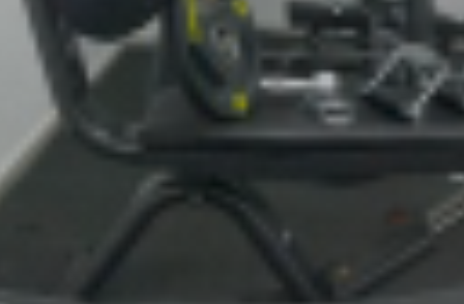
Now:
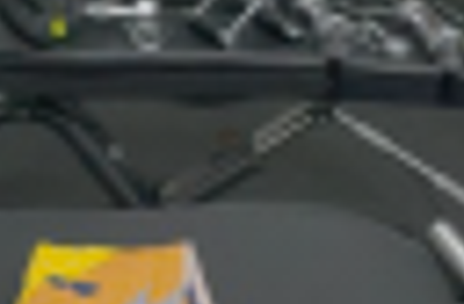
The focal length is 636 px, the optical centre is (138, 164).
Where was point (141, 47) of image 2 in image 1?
[329, 122]
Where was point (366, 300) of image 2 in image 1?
out of view
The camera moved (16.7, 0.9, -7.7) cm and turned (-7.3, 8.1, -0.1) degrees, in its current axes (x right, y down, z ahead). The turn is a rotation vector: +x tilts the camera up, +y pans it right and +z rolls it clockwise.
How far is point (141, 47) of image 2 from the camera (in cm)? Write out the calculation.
Same point in image 1: (329, 122)
Lens distortion: too large to triangulate
Depth by eye ≈ 111.5 cm
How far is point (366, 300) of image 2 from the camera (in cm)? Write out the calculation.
Same point in image 1: out of view, so can't triangulate
Depth by eye ≈ 66.4 cm
